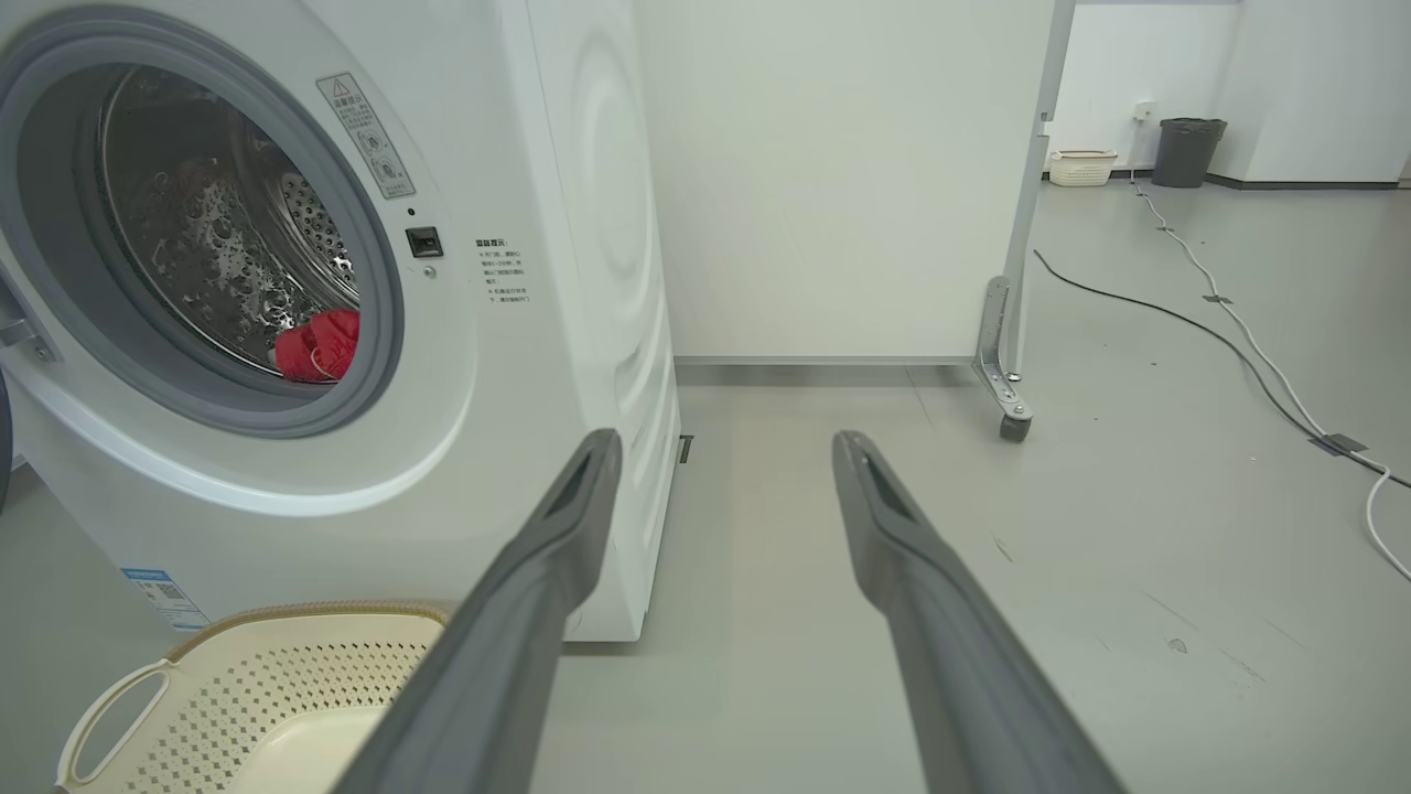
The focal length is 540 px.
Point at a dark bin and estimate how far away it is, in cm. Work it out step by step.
Pixel: (1189, 150)
Edge pixels: (1159, 147), (1212, 156)
Apparent size = √((1212 − 1159)² + (156 − 147)²) = 54 px
Actual size ≈ 21.7 cm
Depth = focal length × actual size ÷ apparent size = 540 × 21.7 ÷ 54 = 217.0 cm
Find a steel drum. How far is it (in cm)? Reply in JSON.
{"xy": [312, 233], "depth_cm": 67.5}
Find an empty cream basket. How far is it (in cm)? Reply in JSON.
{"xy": [254, 705], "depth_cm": 50.7}
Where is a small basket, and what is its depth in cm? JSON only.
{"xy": [1080, 167], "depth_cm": 248.7}
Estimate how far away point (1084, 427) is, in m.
0.89
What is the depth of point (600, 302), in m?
0.46
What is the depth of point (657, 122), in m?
0.81
